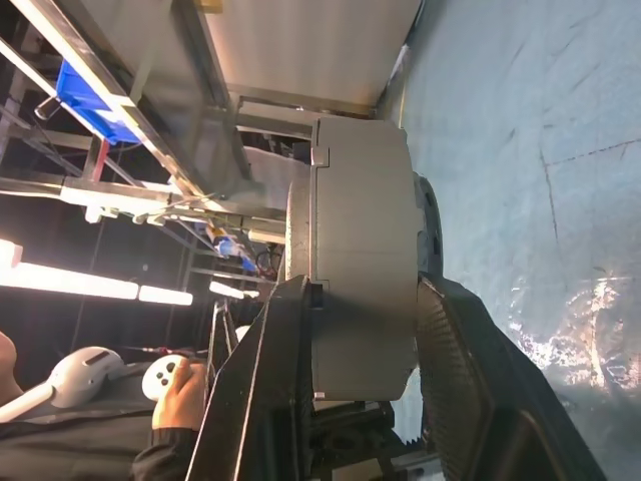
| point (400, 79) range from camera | 85.3 centimeters. |
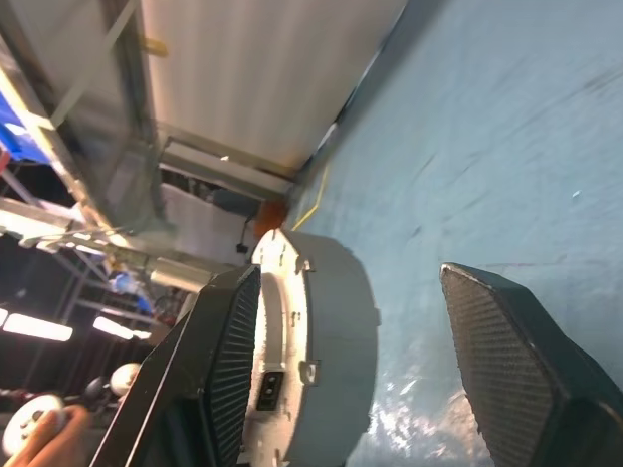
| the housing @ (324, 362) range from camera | 9.4 centimeters. |
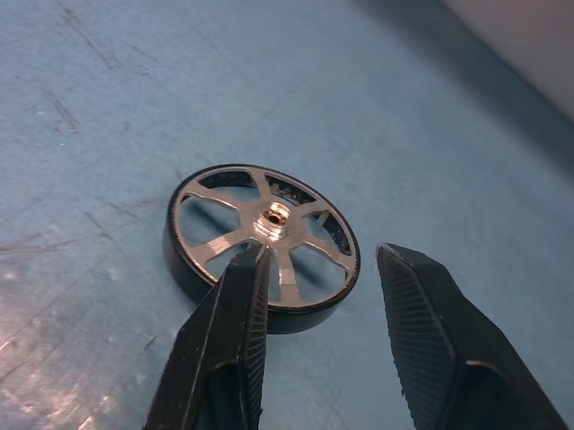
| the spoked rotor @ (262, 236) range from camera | 14.0 centimeters. |
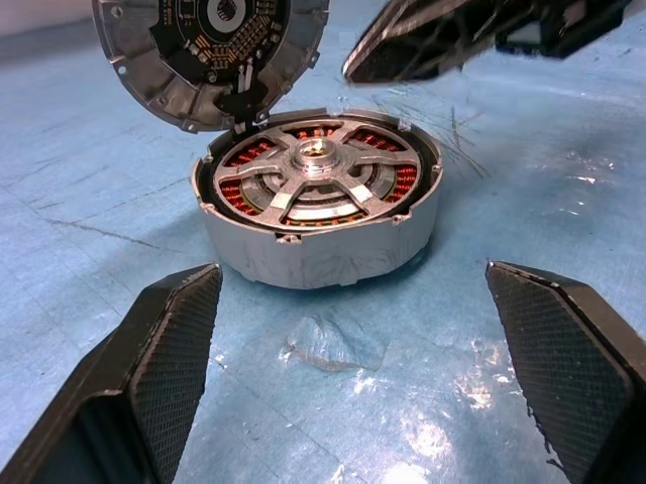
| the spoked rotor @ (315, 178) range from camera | 14.9 centimeters. |
